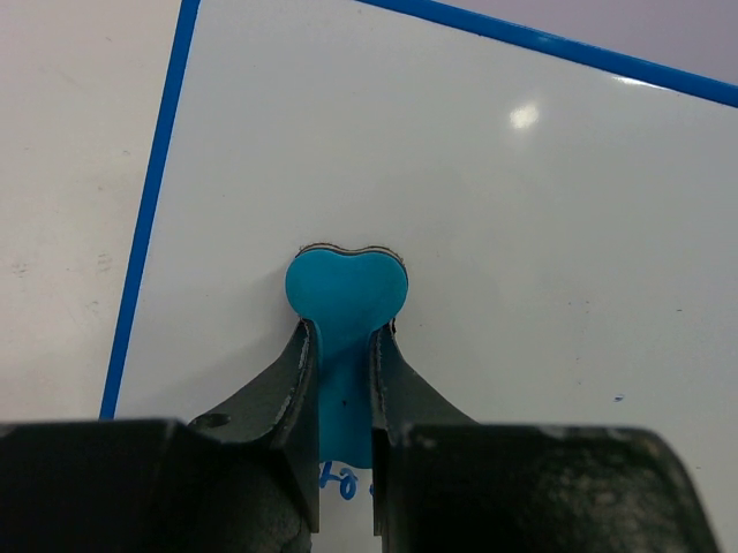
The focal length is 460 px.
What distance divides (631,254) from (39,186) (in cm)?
31.2

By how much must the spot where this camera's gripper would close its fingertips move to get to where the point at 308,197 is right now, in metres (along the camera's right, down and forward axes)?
(-0.017, -0.049, 0.024)

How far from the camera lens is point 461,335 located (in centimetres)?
17.2

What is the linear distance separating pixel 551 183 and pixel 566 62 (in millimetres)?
44

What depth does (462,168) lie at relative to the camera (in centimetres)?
16.9

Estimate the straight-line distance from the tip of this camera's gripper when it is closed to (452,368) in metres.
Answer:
0.047

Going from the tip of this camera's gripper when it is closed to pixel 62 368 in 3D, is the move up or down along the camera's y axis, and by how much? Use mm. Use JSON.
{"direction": "down", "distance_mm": 24}

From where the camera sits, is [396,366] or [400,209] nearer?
[396,366]

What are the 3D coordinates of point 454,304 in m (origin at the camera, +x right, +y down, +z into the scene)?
(0.033, 0.009, 0.171)

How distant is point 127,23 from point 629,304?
1.514 feet

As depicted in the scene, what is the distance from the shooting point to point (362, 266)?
5.25 inches

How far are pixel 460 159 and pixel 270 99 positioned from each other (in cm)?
7.6

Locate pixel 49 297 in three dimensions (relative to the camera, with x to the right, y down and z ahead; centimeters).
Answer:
(-16.2, 0.8, 22.9)

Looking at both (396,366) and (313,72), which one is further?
(313,72)

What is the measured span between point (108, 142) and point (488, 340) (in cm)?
28.9

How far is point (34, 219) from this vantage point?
9.85 inches

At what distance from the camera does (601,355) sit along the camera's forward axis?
178 millimetres

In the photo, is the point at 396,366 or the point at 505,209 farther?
the point at 505,209

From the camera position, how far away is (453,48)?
16.7 centimetres

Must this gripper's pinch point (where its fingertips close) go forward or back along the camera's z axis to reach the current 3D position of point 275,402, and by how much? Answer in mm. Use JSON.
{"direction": "back", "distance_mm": 65}

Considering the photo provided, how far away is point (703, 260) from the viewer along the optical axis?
173mm

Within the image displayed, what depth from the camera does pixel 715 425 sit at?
7.05 inches

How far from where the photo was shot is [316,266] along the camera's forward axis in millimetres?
134

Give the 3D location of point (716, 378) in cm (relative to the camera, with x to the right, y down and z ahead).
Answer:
(13.9, 3.8, 17.7)

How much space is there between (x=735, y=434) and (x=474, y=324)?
4.55 inches
